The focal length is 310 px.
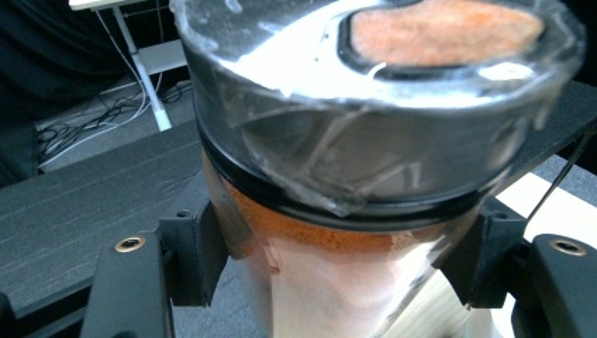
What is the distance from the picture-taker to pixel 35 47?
5.637ft

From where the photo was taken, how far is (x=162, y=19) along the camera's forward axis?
73.15 inches

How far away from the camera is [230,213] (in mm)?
71

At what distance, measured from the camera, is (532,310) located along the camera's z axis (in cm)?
6.6

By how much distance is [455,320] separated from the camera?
357mm

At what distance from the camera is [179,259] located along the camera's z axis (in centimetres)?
7.4

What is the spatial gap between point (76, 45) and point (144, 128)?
2.050 ft

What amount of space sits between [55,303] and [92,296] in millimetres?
18

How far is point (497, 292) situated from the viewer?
0.251 feet

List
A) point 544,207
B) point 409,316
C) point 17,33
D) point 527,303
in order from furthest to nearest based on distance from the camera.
1. point 17,33
2. point 544,207
3. point 409,316
4. point 527,303

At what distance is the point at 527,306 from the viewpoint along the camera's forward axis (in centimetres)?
6.7

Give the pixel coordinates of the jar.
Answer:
[338, 141]

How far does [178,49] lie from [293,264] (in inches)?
82.08

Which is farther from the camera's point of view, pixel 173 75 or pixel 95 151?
pixel 173 75

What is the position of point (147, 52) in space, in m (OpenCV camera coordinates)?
(-0.894, -0.687, 1.791)

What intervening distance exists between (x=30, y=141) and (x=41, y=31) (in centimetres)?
62.8

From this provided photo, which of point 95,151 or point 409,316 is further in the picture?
point 95,151

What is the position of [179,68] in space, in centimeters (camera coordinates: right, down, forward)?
(-82.4, -69.8, 210.4)
